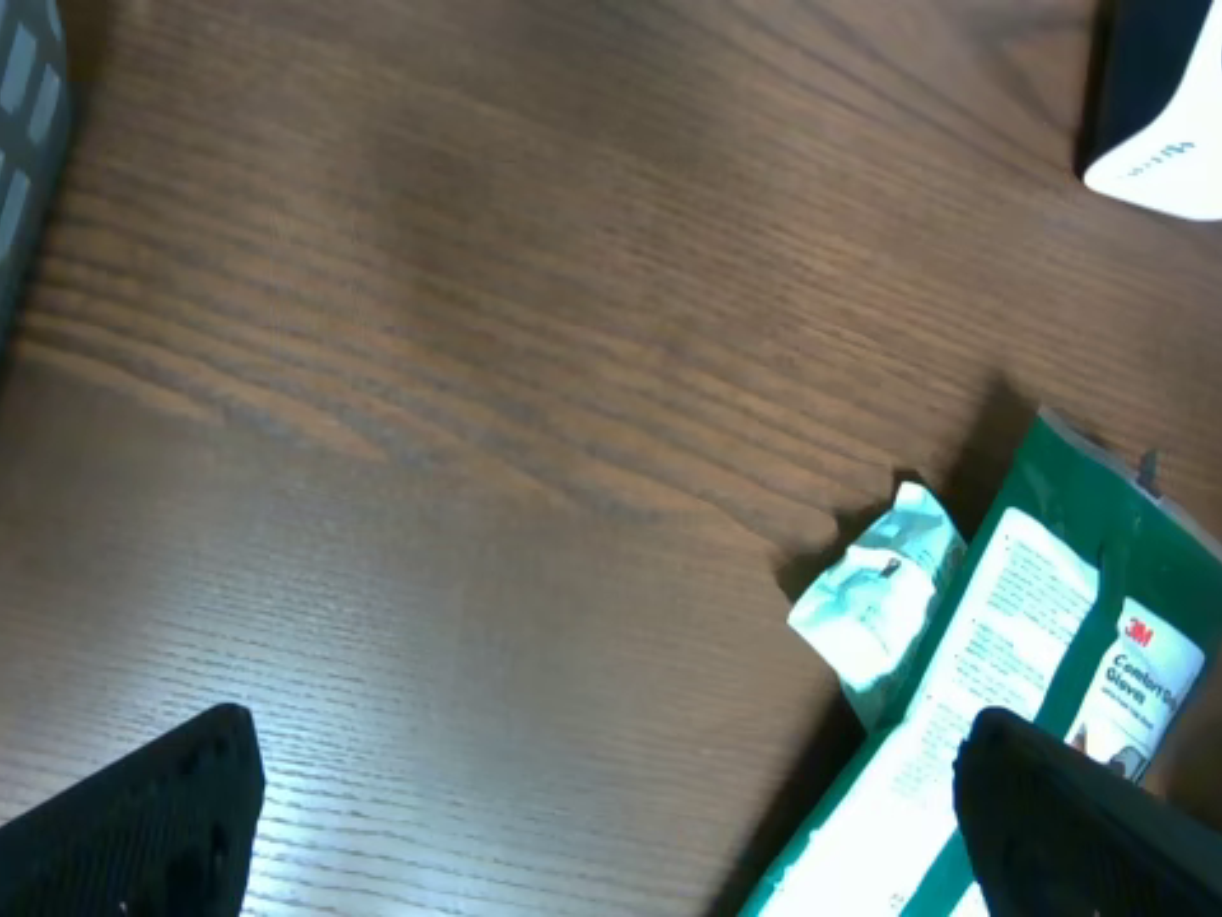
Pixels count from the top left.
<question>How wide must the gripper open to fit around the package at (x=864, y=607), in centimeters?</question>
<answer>4.2 centimeters.</answer>
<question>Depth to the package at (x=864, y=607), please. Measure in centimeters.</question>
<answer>32.2 centimeters.</answer>
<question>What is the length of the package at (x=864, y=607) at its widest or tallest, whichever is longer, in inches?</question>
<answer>3.2 inches.</answer>
